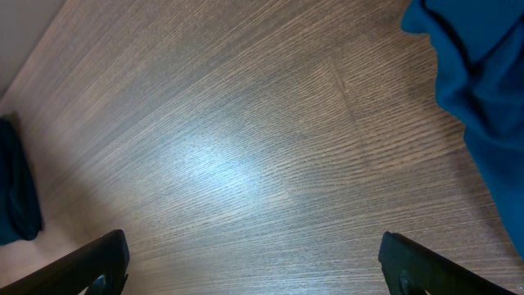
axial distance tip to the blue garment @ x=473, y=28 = 7.4 cm.
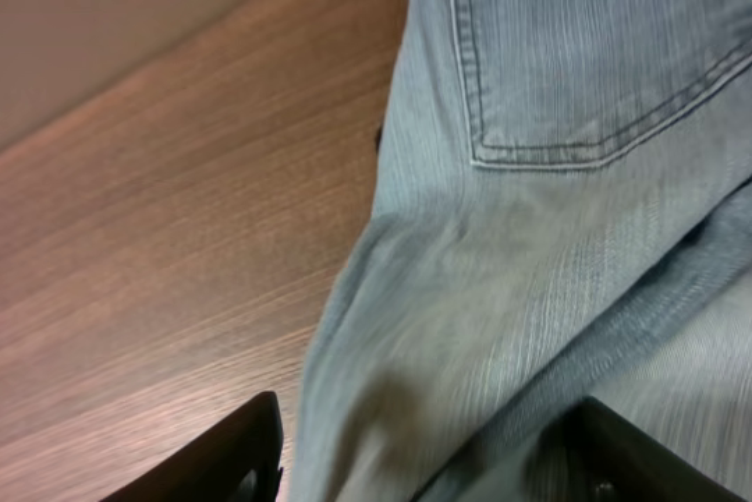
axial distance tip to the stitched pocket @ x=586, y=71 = 13.5 cm.
